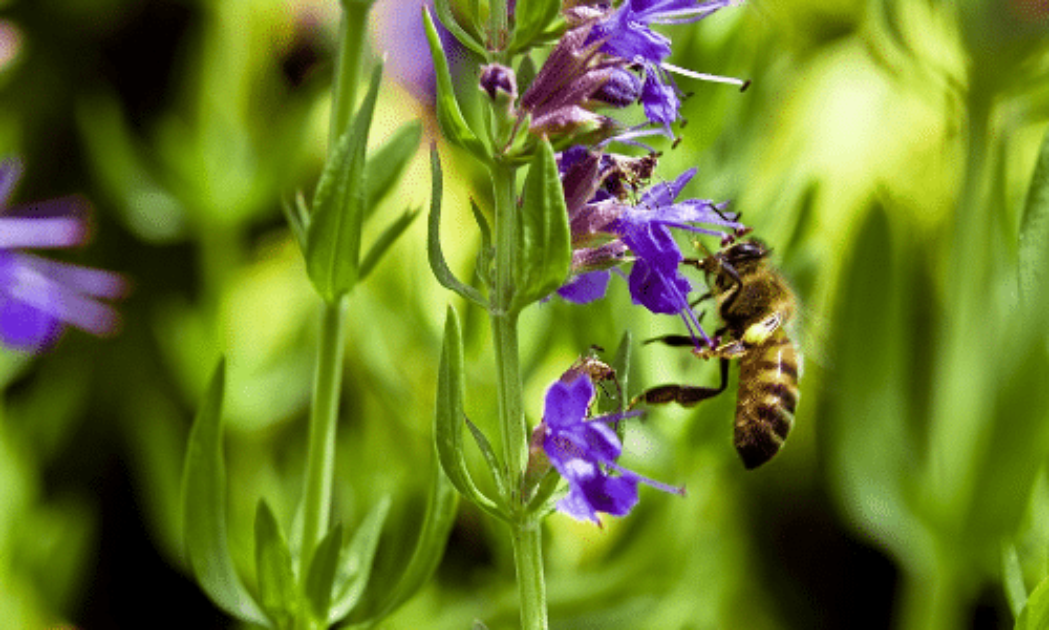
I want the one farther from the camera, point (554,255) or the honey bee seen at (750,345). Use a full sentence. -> Of point (554,255) and the honey bee seen at (750,345), the more remote from the camera is the honey bee seen at (750,345).
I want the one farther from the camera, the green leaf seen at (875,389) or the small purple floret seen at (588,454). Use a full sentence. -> Of the green leaf seen at (875,389) and the small purple floret seen at (588,454), the more remote from the camera is the green leaf.
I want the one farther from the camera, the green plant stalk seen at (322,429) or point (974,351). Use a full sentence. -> Of the green plant stalk seen at (322,429) and point (974,351), the more remote from the camera is point (974,351).
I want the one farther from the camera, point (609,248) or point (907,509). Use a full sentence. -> Of point (609,248) and point (907,509), the more remote from the camera is point (907,509).
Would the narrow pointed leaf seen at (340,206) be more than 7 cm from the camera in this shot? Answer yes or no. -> yes
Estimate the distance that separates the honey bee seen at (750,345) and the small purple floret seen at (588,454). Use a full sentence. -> The distance of the honey bee seen at (750,345) from the small purple floret seen at (588,454) is about 3.1 cm.
